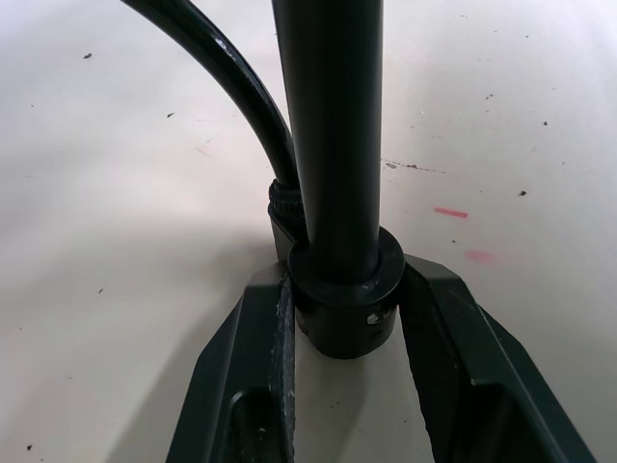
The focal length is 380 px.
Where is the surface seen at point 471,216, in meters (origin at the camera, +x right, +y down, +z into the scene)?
(0.054, -0.005, 0.125)

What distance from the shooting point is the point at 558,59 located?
18.4 centimetres

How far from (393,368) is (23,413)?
91mm

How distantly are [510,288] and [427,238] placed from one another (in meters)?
0.028

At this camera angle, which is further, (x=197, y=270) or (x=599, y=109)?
(x=599, y=109)

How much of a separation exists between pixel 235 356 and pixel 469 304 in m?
0.043

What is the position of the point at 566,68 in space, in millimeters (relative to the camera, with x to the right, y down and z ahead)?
(123, -78, 179)

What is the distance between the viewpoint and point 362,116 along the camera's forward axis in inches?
2.39

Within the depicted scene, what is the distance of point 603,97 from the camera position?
6.45 inches

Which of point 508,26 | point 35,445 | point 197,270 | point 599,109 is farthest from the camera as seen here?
point 508,26

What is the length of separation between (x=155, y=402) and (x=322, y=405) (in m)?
0.040

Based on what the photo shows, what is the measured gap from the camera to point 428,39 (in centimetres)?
19.9

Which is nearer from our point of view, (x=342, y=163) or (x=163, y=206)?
(x=342, y=163)

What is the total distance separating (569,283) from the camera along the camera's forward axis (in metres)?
0.108

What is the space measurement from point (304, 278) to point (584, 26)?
0.227 metres

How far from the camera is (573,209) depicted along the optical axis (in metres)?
0.126

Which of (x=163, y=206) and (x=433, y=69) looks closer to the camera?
(x=163, y=206)

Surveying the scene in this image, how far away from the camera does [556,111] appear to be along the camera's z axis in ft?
0.522

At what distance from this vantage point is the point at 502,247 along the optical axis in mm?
117

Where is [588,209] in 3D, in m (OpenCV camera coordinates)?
(0.094, -0.007, 0.126)

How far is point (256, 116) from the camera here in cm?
8.0

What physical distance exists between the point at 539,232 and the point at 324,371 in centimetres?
8.2

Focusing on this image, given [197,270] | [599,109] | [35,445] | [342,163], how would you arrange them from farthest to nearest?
[599,109]
[197,270]
[35,445]
[342,163]
